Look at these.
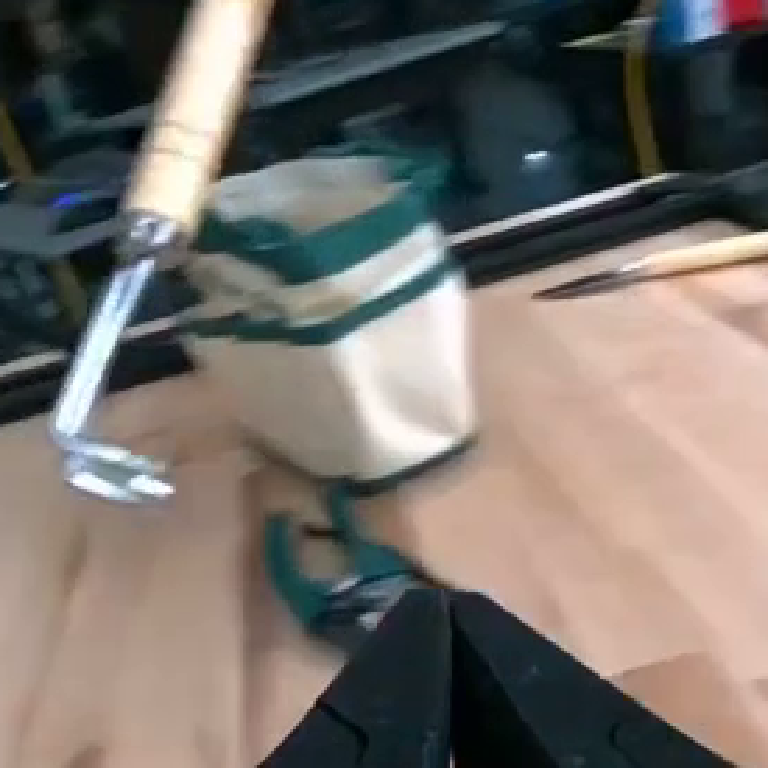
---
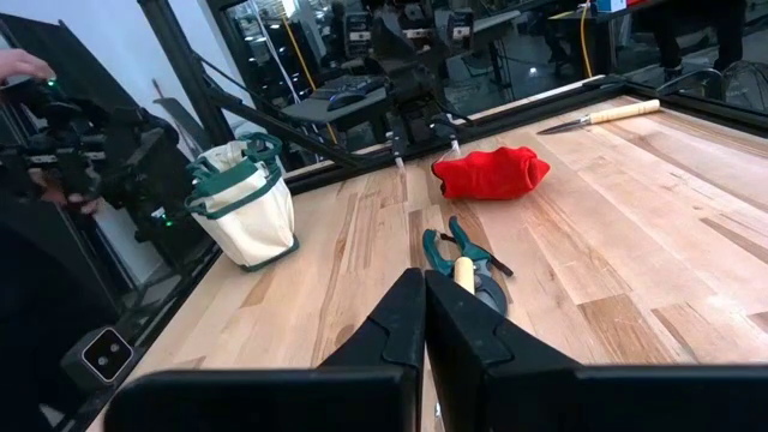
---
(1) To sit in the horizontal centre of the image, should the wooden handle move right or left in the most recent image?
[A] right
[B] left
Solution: B
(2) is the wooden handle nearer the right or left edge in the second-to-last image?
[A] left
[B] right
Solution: A
